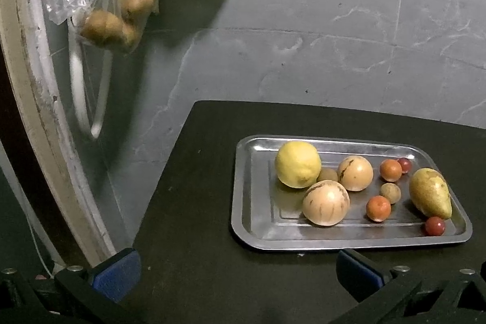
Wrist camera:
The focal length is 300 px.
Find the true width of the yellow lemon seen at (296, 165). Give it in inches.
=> 2.1 inches.
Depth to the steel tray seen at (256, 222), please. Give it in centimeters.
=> 30.8 centimeters.
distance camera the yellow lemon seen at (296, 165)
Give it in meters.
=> 0.325 meters.
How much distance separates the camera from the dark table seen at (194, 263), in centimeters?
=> 26.7 centimeters.
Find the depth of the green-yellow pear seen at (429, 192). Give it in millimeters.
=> 292 millimeters.
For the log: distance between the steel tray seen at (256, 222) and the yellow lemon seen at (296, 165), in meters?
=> 0.077 meters.
